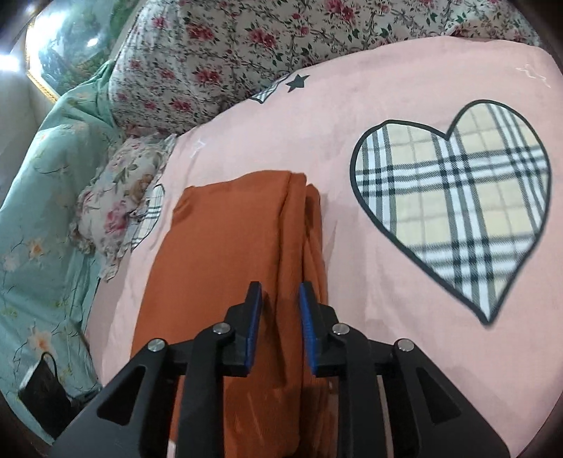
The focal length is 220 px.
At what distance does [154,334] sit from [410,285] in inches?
9.04

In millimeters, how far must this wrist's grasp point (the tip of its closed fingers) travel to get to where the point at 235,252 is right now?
54

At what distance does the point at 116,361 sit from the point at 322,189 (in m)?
0.45

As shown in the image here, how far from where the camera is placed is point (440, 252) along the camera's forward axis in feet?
0.38

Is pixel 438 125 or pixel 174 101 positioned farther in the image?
pixel 174 101

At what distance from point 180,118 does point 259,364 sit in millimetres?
536

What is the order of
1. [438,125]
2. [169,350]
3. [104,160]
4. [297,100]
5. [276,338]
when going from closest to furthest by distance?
[169,350] < [276,338] < [438,125] < [297,100] < [104,160]

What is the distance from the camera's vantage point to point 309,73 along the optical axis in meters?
0.26

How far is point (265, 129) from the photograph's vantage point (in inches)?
10.76

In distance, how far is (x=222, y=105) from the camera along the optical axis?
0.39 meters

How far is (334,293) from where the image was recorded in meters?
0.15

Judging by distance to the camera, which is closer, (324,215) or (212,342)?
(212,342)

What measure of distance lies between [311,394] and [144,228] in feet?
1.52

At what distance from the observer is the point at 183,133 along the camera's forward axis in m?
0.48

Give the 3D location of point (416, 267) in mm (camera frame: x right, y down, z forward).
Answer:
(92, 22, 124)

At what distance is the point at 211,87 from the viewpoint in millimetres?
342

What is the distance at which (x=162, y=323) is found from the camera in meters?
0.18

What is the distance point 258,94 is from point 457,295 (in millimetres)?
391

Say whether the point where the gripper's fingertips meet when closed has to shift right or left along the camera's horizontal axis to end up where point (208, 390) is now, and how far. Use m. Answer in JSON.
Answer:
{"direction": "left", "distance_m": 0.021}

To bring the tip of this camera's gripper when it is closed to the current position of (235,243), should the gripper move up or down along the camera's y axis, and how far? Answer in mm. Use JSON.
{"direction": "up", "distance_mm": 30}

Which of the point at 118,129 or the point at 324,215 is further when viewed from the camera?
the point at 118,129

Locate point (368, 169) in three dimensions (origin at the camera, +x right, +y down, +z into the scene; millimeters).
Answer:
(80, -59, 177)

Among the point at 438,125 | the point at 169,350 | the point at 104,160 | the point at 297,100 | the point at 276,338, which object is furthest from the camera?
the point at 104,160

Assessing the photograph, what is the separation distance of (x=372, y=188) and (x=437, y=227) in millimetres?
65

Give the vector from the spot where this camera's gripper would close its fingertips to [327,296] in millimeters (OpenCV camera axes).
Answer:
(35, 9, 25)

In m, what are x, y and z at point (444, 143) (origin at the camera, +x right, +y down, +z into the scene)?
(0.143, -0.078, 0.134)

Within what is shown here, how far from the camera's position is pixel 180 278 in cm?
19.4
